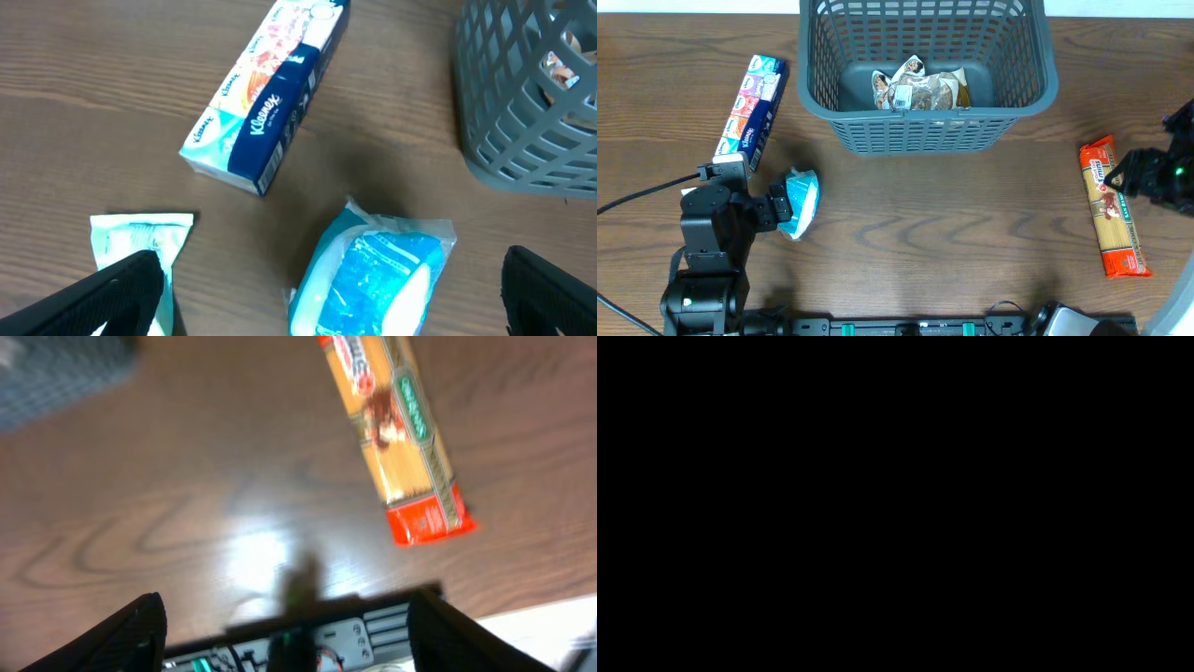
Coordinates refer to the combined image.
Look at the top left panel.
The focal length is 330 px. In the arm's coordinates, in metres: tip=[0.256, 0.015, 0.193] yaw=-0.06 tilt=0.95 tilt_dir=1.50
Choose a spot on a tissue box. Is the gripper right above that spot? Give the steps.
Tissue box: at (269, 87)
Where the gripper would land: (309, 306)
Error right in the image ≈ -0.041 m
Error up in the image ≈ 0.189 m
Image right, in the arm's axes = (cos(yaw), sin(yaw)) = (cos(-0.06), sin(-0.06)) = (0.998, -0.060)
Image up, in the arm's axes = (-sin(yaw), cos(yaw)) = (0.060, 0.998)
Move = error right × image right + error up × image up = -0.041 × (0.998, -0.060) + 0.189 × (0.060, 0.998) = (-0.030, 0.191) m
New position = tip + move = (0.256, 0.015) + (-0.030, 0.191) = (0.226, 0.206) m
Distance to move = √((-0.030)² + 0.191²) = 0.193 m
Lined up (within 0.02 m)? 0.193 ≥ 0.02, so no
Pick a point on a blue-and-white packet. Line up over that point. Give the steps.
Blue-and-white packet: at (371, 279)
Where the gripper would land: (309, 306)
Error right in the image ≈ 0.045 m
Error up in the image ≈ 0.019 m
Image right, in the arm's axes = (cos(yaw), sin(yaw)) = (cos(-0.06), sin(-0.06)) = (0.998, -0.060)
Image up, in the arm's axes = (-sin(yaw), cos(yaw)) = (0.060, 0.998)
Move = error right × image right + error up × image up = 0.045 × (0.998, -0.060) + 0.019 × (0.060, 0.998) = (0.046, 0.016) m
New position = tip + move = (0.256, 0.015) + (0.046, 0.016) = (0.302, 0.031) m
Distance to move = √(0.046² + 0.016²) = 0.049 m
Already lined up (within 0.02 m)? 0.049 ≥ 0.02, so no
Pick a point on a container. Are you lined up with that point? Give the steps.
Container: at (539, 122)
Where the gripper would land: (309, 306)
Error right in the image ≈ 0.147 m
Error up in the image ≈ 0.105 m
Image right, in the arm's axes = (cos(yaw), sin(yaw)) = (cos(-0.06), sin(-0.06)) = (0.998, -0.060)
Image up, in the arm's axes = (-sin(yaw), cos(yaw)) = (0.060, 0.998)
Move = error right × image right + error up × image up = 0.147 × (0.998, -0.060) + 0.105 × (0.060, 0.998) = (0.153, 0.096) m
New position = tip + move = (0.256, 0.015) + (0.153, 0.096) = (0.409, 0.111) m
Distance to move = √(0.153² + 0.096²) = 0.181 m
Lined up (within 0.02 m)? 0.181 ≥ 0.02, so no
